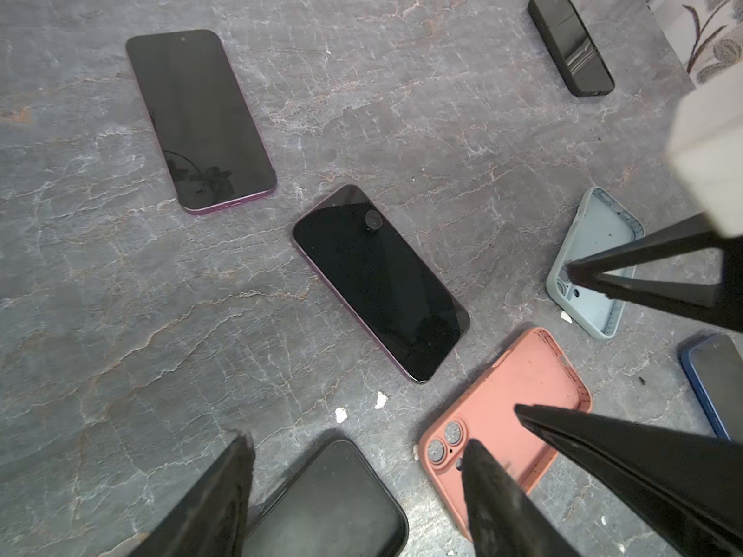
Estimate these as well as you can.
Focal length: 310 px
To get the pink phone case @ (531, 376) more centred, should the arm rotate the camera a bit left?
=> No.
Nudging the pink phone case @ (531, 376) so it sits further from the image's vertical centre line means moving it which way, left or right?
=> Right.
